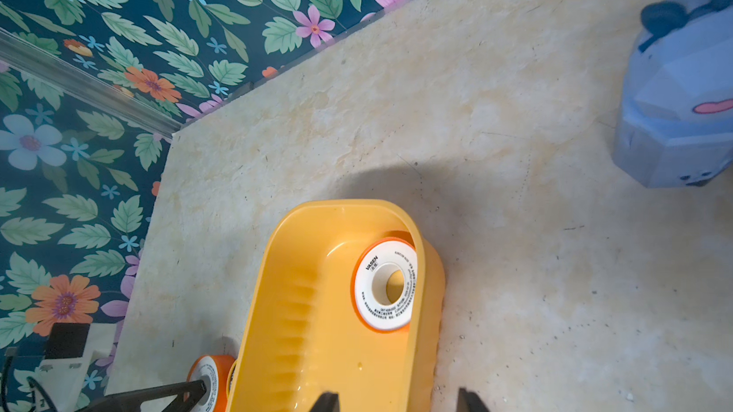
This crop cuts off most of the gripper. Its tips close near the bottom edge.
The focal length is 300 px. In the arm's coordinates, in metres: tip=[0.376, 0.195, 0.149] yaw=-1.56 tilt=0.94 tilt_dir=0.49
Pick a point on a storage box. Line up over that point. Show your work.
Storage box: at (300, 330)
Where the gripper would land: (493, 379)
Offset right in the picture ≈ -0.173 m
Offset up in the picture ≈ 0.034 m
Picture right, in the arm's axes = (cos(yaw), sin(yaw)) = (cos(-1.56), sin(-1.56)) = (0.011, -1.000)
Picture up, in the arm's axes = (-sin(yaw), cos(yaw)) = (1.000, 0.011)
Move = offset right · picture right + offset up · picture up = -0.173 · (0.011, -1.000) + 0.034 · (1.000, 0.011) = (0.032, 0.173) m
New position = tip + move = (0.376, 0.195) + (0.032, 0.173) = (0.408, 0.368) m
Distance to move = √(0.032² + 0.173²) = 0.176 m
Already lined up (within 0.02 m)? 0.176 ≥ 0.02, so no
